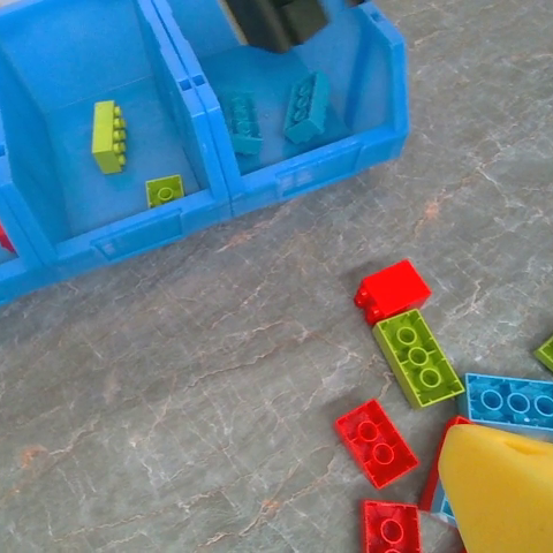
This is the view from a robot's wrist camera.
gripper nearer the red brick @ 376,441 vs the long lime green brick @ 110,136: the red brick
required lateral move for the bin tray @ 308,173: right
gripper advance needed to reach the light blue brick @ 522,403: 16.4 centimeters
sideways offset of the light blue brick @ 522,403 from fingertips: 20.2 centimeters right
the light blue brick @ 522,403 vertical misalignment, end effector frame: 13.2 centimeters down
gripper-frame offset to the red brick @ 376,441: 10.7 centimeters right / 15.6 centimeters down / 15.4 centimeters forward
